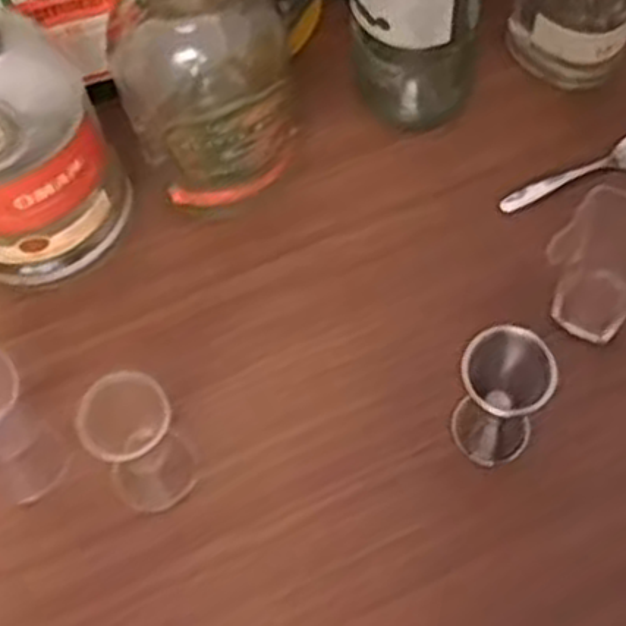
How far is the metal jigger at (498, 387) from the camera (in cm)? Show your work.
Edges: (501, 324), (501, 465)
Physical size ≈ 6.9 cm
Size in the image = 465 - 324 = 141 px
Focal length ≈ 1060 px
Depth = focal length × physical size / size in the image = 1060 × 6.9 / 141 = 51.9 cm
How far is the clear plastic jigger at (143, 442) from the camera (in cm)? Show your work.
Edges: (102, 376), (169, 509)
Physical size ≈ 7.1 cm
Size in the image = √((169 - 102)² + (509 - 376)²) = 149 px
Depth = focal length × physical size / size in the image = 1060 × 7.1 / 149 = 50.5 cm
